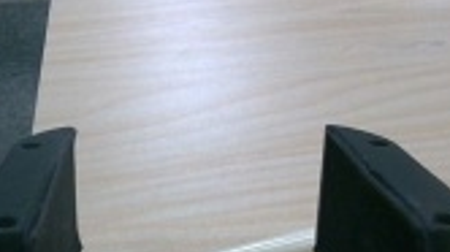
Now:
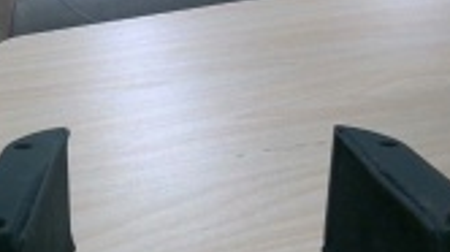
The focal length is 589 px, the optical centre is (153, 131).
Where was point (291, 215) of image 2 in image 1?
[408, 112]
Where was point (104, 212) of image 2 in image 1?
[194, 94]
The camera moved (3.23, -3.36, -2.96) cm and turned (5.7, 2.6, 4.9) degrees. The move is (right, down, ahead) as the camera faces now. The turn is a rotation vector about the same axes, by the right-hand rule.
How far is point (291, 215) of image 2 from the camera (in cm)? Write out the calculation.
Same point in image 1: (408, 112)
Lens distortion: small
Without the rotation = (408, 112) rotated by (-5.7, -2.6, -4.9) degrees = (377, 150)
Parallax in x = 377 − 291 = 86 px
Pixels from centre = 377 − 153 = 224 px
Depth = (focal length × move right − pixels from centre × move ahead) / parallax = (589 × 3.23 − 224 × (-2.96)) / 86 = (1902.47 − (-663.04)) / 86 = 2565.51 / 86 = 29.8 cm
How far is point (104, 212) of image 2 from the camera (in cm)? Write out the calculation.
Same point in image 1: (194, 94)
Lens distortion: small
Without the rotation = (194, 94) rotated by (-5.7, -2.6, -4.9) degrees = (166, 150)
Parallax in x = 166 − 104 = 62 px
Pixels from centre = 166 − 153 = 13 px
Depth = (focal length × move right − pixels from centre × move ahead) / parallax = (589 × 3.23 − 13 × (-2.96)) / 62 = (1902.47 − (-38.48)) / 62 = 1940.95 / 62 = 31.3 cm
